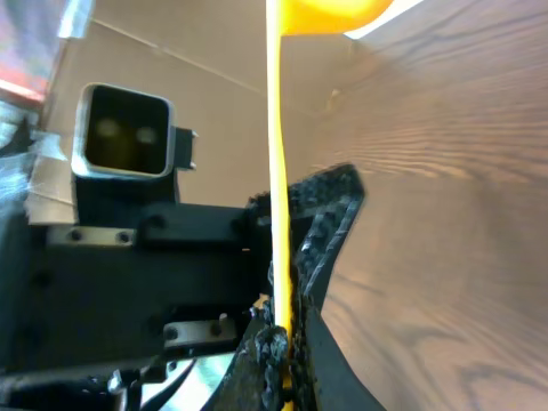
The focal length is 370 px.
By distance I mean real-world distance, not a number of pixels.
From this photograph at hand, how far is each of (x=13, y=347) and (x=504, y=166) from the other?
46.8cm

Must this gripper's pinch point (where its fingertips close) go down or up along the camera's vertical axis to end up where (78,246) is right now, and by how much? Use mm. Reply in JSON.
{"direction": "up", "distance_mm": 18}

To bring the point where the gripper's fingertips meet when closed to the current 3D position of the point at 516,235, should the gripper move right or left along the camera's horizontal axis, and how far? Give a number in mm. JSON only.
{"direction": "right", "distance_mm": 250}

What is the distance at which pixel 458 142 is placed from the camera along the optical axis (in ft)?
1.63

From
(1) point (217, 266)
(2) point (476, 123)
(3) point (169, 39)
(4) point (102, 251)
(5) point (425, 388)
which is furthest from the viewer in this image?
(3) point (169, 39)

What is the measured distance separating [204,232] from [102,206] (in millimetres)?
50

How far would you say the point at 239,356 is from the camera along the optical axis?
75 mm

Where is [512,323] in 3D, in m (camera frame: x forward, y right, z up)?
(0.356, 0.231, -0.114)

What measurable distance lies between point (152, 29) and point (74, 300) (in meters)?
0.81

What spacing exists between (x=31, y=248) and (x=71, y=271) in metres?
0.02

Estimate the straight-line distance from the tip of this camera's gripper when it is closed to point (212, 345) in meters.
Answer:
0.07

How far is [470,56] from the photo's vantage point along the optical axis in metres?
0.52

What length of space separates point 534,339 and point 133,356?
1.174 feet

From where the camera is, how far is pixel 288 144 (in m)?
0.92

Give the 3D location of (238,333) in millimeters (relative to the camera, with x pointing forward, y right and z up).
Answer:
(164, -16, -57)

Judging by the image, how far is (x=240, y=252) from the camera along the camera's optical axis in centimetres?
18.1

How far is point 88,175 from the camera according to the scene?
0.543ft

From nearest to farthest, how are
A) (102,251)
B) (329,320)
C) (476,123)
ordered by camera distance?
1. (102,251)
2. (476,123)
3. (329,320)

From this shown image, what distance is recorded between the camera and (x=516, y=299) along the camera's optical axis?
1.178 ft

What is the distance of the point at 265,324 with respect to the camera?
0.09 m

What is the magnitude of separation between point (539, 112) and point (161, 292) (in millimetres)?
437

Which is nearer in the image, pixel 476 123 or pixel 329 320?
pixel 476 123

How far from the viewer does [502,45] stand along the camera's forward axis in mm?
475

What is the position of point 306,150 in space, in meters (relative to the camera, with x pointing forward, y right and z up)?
(0.930, 0.082, 0.139)

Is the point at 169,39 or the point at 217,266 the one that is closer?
the point at 217,266

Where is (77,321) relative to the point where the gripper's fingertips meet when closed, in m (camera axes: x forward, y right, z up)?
(0.034, -0.069, -0.006)

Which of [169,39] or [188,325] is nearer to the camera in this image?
[188,325]
